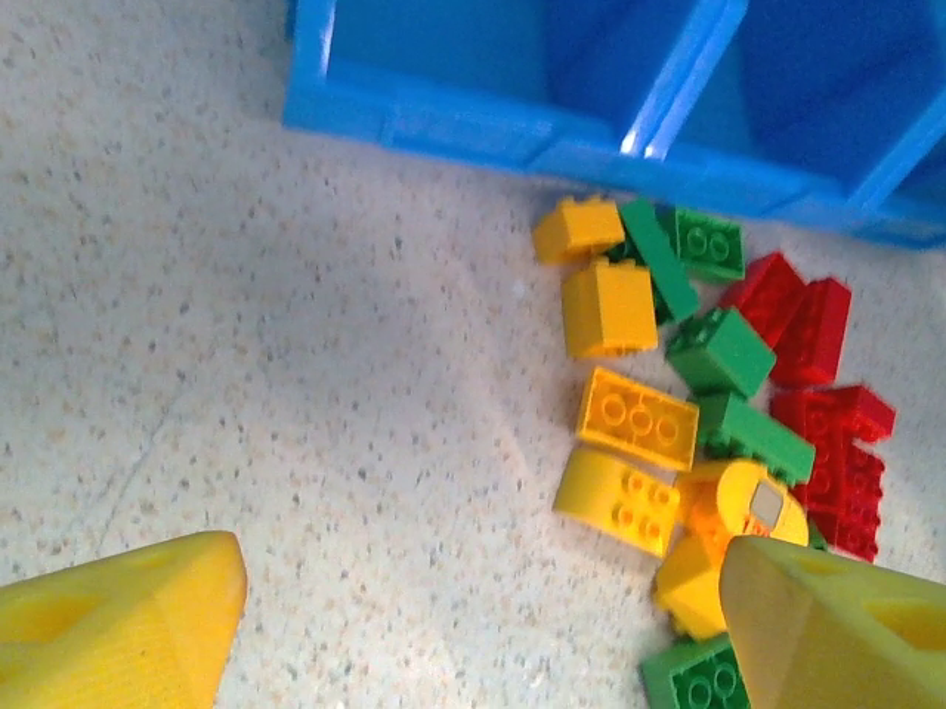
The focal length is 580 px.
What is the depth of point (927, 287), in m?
0.426
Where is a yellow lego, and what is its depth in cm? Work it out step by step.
Position in the image: (606, 494)
Opposite edges: (564, 474), (673, 523)
Span in pixels = √((673 - 564)² + (523 - 474)²) = 120 px
Real span ≈ 5.8 cm
Depth = focal length · real span / span in pixels = 580 · 5.8 / 120 = 28.0 cm
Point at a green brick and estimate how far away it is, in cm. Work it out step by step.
Position in the image: (717, 353)
Opposite edges: (688, 384), (752, 330)
Span in pixels = √((752 - 688)² + (384 - 330)²) = 84 px
Real span ≈ 4.3 cm
Depth = focal length · real span / span in pixels = 580 · 4.3 / 84 = 29.7 cm
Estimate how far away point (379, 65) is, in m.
0.276
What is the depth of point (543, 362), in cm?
28.4
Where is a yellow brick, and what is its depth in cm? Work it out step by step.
Position in the image: (577, 232)
Opposite edges: (534, 238), (620, 217)
Span in pixels = √((620 - 534)² + (238 - 217)²) = 89 px
Real span ≈ 4.3 cm
Depth = focal length · real span / span in pixels = 580 · 4.3 / 89 = 28.0 cm
